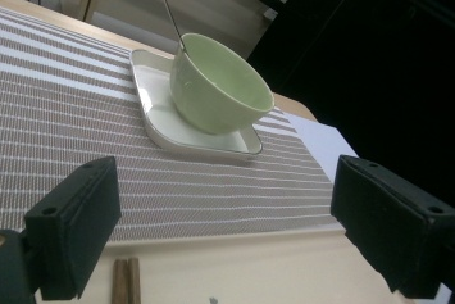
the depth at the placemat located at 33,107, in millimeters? 216 millimeters
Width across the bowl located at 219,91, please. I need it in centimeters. 10 centimeters
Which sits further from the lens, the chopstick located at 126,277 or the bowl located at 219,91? the bowl
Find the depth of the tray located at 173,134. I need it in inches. 11 inches
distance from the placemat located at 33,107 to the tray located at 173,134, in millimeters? 124 millimeters
